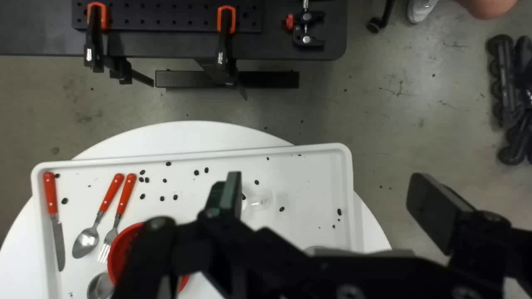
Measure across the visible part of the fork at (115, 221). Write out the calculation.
Real span: about 19.5 cm
Edge pixels: (101, 262), (133, 173)
Span in pixels = sqrt((133 - 101)^2 + (262 - 173)^2) = 95 px
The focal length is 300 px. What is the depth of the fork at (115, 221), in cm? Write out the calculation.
Depth = focal length * real span / span in pixels = 300 * 19.5 / 95 = 61.6 cm
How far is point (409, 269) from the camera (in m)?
0.092
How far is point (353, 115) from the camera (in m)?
1.359
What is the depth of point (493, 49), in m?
1.310
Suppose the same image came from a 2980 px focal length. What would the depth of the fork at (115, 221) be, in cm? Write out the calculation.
Depth = focal length * real span / span in pixels = 2980 * 19.5 / 95 = 611.7 cm
